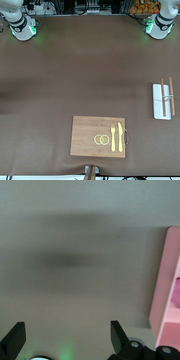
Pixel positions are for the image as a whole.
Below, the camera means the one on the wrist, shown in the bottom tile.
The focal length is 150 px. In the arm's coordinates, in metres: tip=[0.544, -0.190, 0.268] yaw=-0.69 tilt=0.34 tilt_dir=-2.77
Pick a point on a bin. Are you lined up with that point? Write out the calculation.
Bin: at (167, 292)
Where the gripper would land: (89, 253)
Gap right in the image ≈ 0.193 m
Gap up in the image ≈ -0.067 m
Image right, in the arm's axes = (cos(yaw), sin(yaw)) = (cos(-0.69), sin(-0.69)) = (0.771, -0.637)
Image up, in the arm's axes = (-sin(yaw), cos(yaw)) = (0.637, 0.771)
Move = gap right · image right + gap up · image up = 0.193 · (0.771, -0.637) + (-0.067) · (0.637, 0.771) = (0.106, -0.175) m
Target = tip + move = (0.544, -0.190) + (0.106, -0.175) = (0.650, -0.365) m
Distance to move = √(0.106² + (-0.175)²) = 0.205 m
Lined up (within 0.02 m)? 0.205 ≥ 0.02, so no
